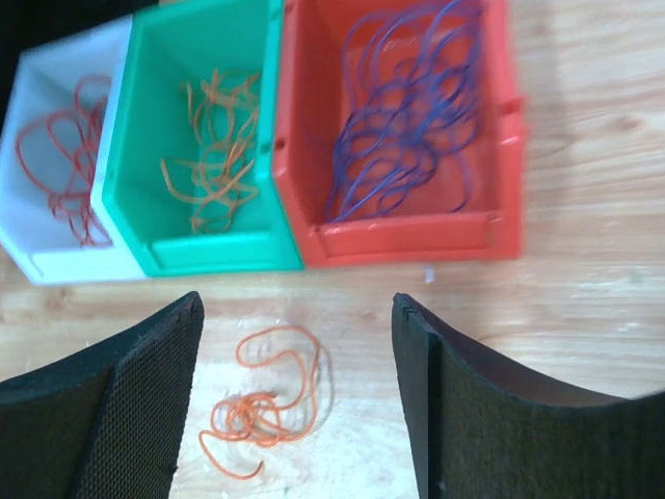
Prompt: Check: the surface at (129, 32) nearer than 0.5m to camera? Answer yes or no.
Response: Yes

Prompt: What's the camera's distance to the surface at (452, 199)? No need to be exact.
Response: 0.27m

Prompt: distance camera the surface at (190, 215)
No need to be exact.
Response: 0.34m

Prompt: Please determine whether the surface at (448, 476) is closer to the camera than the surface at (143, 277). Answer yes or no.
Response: Yes

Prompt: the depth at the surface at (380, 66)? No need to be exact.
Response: 0.31m

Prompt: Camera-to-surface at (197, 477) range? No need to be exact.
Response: 0.29m

